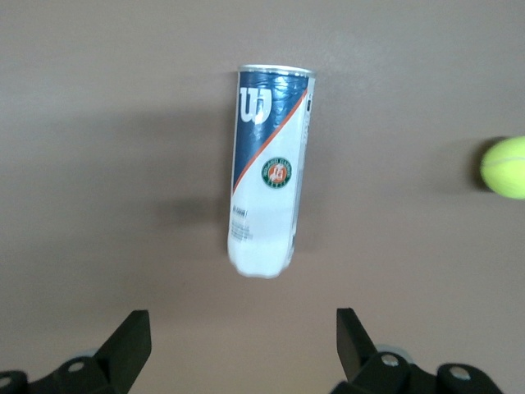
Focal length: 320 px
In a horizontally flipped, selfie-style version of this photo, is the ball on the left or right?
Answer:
Left
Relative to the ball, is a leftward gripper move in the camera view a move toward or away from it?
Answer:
Away from
